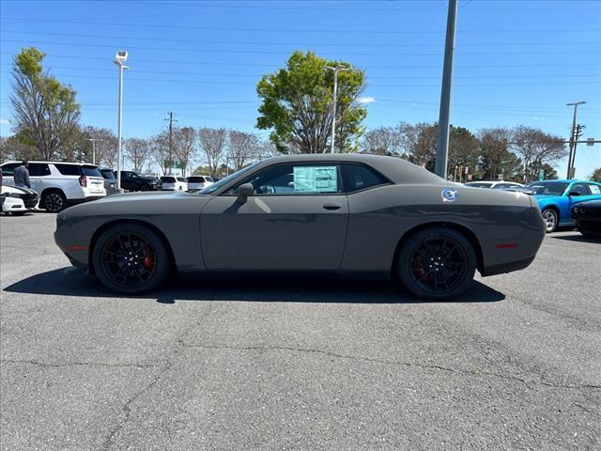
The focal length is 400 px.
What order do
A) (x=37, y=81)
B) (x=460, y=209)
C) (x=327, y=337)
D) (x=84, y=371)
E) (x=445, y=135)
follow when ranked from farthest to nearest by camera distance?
(x=37, y=81), (x=445, y=135), (x=460, y=209), (x=327, y=337), (x=84, y=371)

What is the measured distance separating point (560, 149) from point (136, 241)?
59537 mm

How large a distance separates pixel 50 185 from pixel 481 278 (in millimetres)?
13976

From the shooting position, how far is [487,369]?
8.60ft

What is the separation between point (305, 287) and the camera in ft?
14.4

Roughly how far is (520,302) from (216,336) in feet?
10.0

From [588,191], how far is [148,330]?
12.5 m

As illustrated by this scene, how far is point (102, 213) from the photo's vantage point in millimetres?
4055

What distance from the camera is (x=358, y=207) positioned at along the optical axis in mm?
3875

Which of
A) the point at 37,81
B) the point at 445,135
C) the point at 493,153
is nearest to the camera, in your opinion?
the point at 445,135

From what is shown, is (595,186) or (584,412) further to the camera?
(595,186)

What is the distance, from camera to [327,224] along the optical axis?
3.85 meters

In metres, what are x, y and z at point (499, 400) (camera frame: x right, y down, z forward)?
(1.14, 1.01, 2.28)

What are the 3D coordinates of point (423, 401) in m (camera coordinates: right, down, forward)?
(0.70, 1.00, 2.26)

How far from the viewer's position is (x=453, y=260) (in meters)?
4.00

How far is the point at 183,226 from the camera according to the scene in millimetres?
3955

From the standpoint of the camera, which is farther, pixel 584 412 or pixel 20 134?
pixel 20 134

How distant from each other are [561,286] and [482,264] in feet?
4.76

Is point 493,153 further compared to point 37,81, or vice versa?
point 493,153

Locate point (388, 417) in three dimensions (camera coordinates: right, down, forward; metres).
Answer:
(0.47, 1.02, 2.11)

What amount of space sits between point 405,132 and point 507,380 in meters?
47.4

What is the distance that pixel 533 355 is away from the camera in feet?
9.29

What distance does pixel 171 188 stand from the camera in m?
29.3
